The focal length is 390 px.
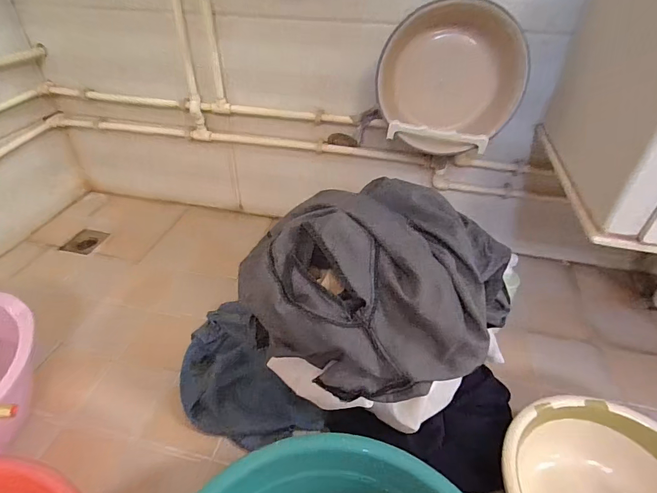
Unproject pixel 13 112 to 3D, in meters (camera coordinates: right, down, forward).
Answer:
(-0.915, -0.388, 1.098)

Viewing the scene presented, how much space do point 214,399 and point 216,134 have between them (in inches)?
30.07

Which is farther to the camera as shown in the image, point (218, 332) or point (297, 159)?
point (297, 159)

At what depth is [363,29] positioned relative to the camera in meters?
0.937

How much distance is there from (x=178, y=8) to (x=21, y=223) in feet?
2.575

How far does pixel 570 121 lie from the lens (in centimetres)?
77.3

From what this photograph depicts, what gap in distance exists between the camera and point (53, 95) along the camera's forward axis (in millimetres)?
1190

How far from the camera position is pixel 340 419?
0.688 metres

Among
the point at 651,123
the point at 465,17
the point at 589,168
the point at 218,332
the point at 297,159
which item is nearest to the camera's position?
the point at 651,123

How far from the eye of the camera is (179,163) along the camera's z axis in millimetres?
1265

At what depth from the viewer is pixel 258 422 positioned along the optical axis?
70.3 cm

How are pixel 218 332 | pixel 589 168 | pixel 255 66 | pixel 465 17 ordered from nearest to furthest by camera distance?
1. pixel 589 168
2. pixel 465 17
3. pixel 218 332
4. pixel 255 66

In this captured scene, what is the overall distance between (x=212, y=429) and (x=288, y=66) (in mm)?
873

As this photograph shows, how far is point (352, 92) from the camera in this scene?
1.020 metres

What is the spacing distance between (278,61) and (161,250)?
624 millimetres

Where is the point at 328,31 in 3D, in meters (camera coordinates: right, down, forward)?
(0.000, -0.532, 0.955)

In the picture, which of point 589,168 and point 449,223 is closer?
point 449,223

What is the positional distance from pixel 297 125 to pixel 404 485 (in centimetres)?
88.5

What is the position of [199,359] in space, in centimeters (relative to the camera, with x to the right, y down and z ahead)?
(-28.2, 24.7, 83.5)

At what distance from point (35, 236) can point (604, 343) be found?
62.83 inches

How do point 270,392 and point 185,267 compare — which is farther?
point 185,267

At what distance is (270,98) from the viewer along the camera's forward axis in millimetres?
1058

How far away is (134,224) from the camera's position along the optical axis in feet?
3.968
